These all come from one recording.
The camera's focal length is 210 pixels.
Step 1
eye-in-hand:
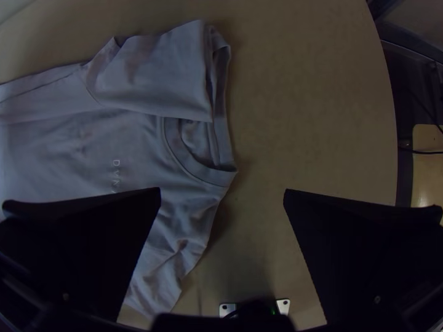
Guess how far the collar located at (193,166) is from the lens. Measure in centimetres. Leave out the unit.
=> 27.2
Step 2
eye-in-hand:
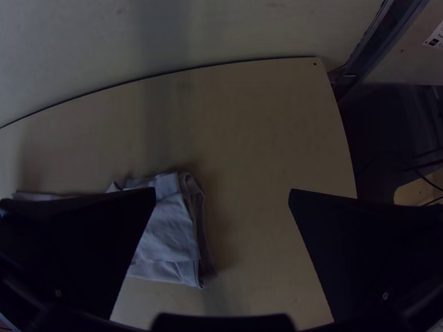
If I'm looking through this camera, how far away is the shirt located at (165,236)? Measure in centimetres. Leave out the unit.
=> 36.4
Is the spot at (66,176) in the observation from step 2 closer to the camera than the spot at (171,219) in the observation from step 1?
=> no
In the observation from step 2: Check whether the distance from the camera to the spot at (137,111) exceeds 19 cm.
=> yes
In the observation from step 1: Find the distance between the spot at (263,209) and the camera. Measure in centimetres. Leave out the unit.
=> 28.2
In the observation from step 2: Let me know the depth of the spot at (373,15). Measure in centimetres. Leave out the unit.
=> 25.6
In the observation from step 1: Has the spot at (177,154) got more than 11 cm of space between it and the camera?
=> yes
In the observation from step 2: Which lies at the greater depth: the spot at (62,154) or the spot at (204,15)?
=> spot at (62,154)
